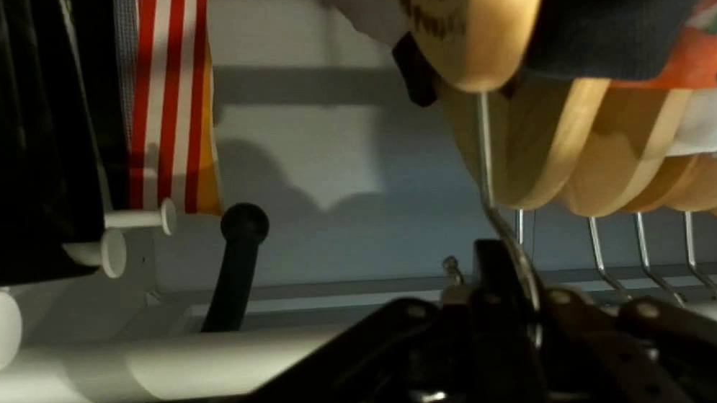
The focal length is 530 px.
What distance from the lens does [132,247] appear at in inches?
16.73

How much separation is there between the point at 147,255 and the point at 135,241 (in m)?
0.02

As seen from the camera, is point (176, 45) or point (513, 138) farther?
point (176, 45)

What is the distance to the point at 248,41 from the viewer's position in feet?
1.47

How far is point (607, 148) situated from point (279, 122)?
331 mm

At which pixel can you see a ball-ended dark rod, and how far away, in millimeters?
[243,238], 321 millimeters

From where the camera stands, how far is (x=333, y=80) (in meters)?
0.46

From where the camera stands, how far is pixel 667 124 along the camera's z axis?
0.17 meters

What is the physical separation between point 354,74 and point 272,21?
7.8cm

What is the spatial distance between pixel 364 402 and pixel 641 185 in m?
0.14

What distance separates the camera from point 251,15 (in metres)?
0.44

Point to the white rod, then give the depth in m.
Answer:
[224, 368], 0.211 m

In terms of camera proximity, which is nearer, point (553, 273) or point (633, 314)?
point (633, 314)

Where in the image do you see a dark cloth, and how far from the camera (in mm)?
[620, 14], 131 mm

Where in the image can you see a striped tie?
(170, 80)

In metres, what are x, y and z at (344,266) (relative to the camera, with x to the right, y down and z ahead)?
(-0.013, 0.061, 0.500)

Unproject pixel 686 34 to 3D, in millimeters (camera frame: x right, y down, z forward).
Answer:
(90, -46, 140)

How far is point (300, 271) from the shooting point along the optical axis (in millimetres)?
497

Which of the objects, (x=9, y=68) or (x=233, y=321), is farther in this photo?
(x=233, y=321)

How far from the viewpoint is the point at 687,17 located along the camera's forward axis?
0.13m

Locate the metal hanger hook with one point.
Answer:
[486,166]

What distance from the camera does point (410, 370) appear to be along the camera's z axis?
4.58 inches
